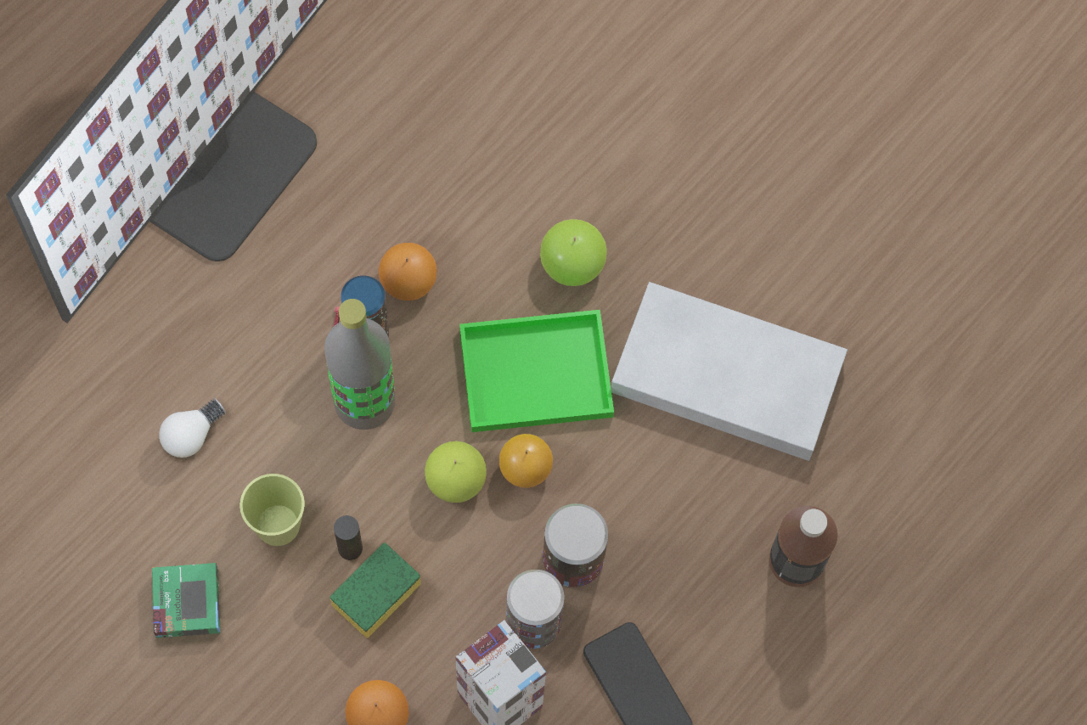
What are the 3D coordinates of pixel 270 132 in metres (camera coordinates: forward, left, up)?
(3.102, 0.349, 0.295)

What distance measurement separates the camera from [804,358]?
2980 millimetres

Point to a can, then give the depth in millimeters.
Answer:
[535,607], 2779 millimeters

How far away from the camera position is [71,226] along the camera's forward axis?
2758 millimetres

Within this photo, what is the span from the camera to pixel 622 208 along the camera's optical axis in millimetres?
3088

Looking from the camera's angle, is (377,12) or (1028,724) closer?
(1028,724)

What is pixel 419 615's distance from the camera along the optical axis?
289.8 centimetres

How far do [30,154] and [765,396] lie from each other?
0.98 m

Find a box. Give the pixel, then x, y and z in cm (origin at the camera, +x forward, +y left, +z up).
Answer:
(186, 600), at (287.0, 42.3, -28.2)

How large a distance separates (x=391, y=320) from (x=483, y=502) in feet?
0.86

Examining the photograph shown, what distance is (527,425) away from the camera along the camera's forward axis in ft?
9.78

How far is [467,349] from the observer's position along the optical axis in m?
3.01

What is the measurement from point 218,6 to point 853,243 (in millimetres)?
863

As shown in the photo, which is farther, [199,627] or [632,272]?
[632,272]

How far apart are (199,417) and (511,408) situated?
381 millimetres

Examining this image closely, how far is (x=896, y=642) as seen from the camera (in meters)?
2.90

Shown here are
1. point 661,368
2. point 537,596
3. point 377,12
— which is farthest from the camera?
point 377,12

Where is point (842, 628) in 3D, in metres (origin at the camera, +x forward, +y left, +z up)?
(2.904, -0.357, -0.319)

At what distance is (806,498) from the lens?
9.709ft
